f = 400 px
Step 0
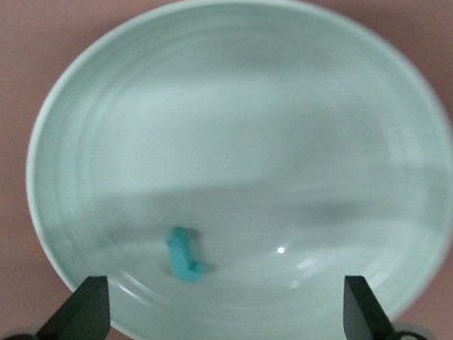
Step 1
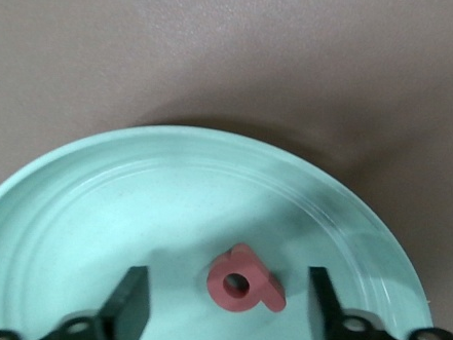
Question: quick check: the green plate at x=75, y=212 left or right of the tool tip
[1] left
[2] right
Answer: 1

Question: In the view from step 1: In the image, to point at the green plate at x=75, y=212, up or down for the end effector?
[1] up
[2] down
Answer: 1

